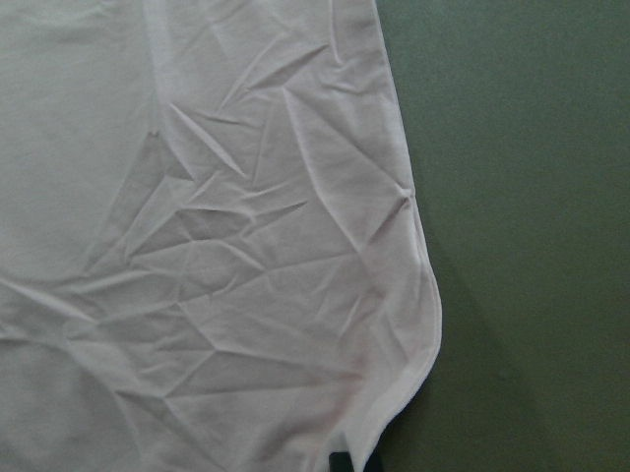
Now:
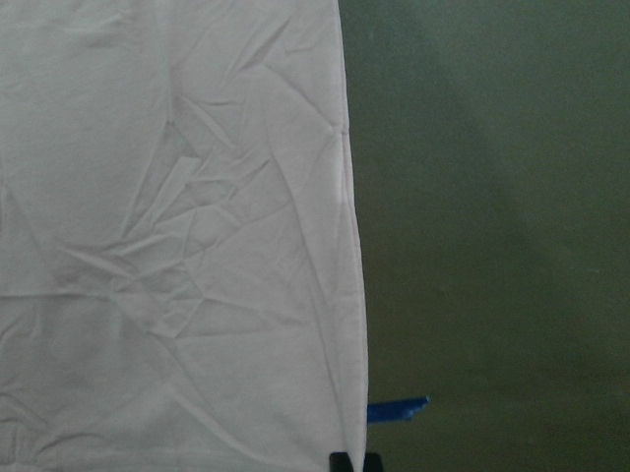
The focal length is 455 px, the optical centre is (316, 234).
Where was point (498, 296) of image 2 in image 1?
[582, 383]
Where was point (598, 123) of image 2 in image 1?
out of view
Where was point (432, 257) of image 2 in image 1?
[495, 333]
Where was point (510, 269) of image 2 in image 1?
[595, 349]
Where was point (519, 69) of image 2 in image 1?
[588, 104]
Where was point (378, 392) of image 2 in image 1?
out of view
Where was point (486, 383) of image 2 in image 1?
out of view
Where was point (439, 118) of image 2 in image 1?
[495, 161]
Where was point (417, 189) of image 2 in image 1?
[472, 247]
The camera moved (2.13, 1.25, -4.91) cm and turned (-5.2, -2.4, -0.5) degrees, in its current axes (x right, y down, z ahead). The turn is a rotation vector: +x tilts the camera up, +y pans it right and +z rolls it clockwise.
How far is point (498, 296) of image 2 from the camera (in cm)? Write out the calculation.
Same point in image 1: (582, 383)
Lens distortion: small
Without the rotation = (582, 383) rotated by (5.2, 2.4, 0.5) degrees = (600, 344)
Parallax in x = 600 − 498 = 102 px
Pixels from centre = 600 − 316 = 284 px
Depth = (focal length × move right − pixels from centre × move ahead) / parallax = (455 × 2.13 − 284 × (-4.91)) / 102 = (969.15 − (-1394.44)) / 102 = 2363.59 / 102 = 23.2 cm
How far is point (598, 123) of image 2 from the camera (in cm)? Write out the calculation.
Same point in image 1: out of view, so can't triangulate
Depth ≈ 22.6 cm
